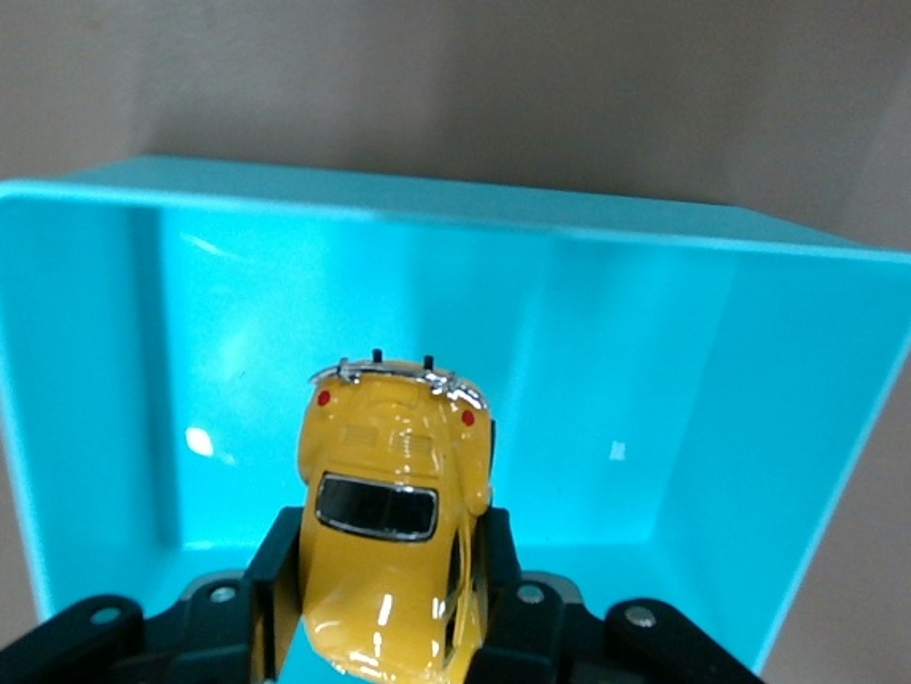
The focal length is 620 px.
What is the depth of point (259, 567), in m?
0.13
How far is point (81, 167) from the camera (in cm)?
26.5
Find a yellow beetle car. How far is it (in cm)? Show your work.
Pixel: (396, 444)
Edge pixels: (303, 515), (475, 520)
Apparent size = √((475 − 303)² + (520 − 515)²) = 172 px
Real size ≈ 3.9 cm
Distance from the camera = focal length × real size ÷ apparent size = 620 × 3.9 ÷ 172 = 14.1 cm
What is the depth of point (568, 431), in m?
0.35
